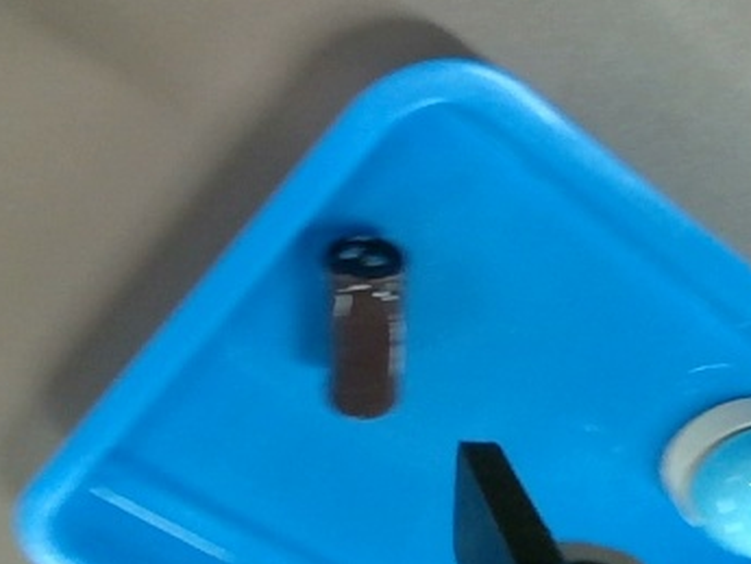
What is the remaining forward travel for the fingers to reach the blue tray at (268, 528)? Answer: 0.192 meters.
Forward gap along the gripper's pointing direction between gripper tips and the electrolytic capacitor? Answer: 0.125 meters.
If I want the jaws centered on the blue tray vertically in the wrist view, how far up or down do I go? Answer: 0.111 meters down.
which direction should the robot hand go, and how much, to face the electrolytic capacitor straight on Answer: 0.047 meters to the right, 0.018 meters up.
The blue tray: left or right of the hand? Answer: Right.
